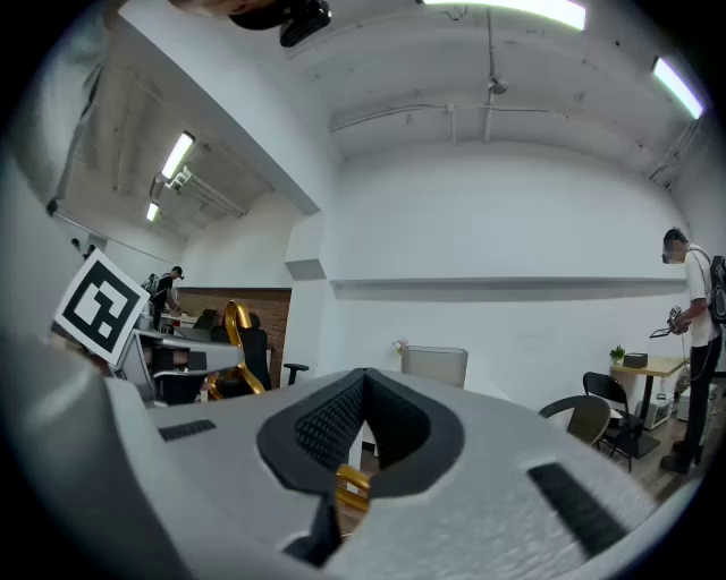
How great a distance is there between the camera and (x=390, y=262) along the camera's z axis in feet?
4.40

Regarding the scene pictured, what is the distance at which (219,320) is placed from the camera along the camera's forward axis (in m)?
2.28

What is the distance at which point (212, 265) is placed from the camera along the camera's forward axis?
2634mm

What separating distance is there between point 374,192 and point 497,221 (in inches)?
45.89

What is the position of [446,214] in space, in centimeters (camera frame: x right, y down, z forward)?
(67.9, -58.1, 128.4)

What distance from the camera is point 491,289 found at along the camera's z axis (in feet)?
3.77

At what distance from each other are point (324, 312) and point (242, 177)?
9.413 feet

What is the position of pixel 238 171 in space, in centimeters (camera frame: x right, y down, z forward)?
(-211.2, -189.6, 216.6)

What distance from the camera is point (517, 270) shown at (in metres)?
0.97

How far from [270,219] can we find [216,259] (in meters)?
1.57

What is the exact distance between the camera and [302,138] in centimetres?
122.9

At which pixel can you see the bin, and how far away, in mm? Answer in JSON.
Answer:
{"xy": [435, 365], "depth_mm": 786}

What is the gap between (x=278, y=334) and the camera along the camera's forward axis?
1744mm

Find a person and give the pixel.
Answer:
(702,312)

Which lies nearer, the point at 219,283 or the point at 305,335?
the point at 305,335

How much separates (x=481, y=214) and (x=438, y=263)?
1.893 ft

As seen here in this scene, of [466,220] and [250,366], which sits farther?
[466,220]

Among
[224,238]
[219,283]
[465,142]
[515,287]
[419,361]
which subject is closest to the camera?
[419,361]

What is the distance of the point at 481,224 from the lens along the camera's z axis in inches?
45.48
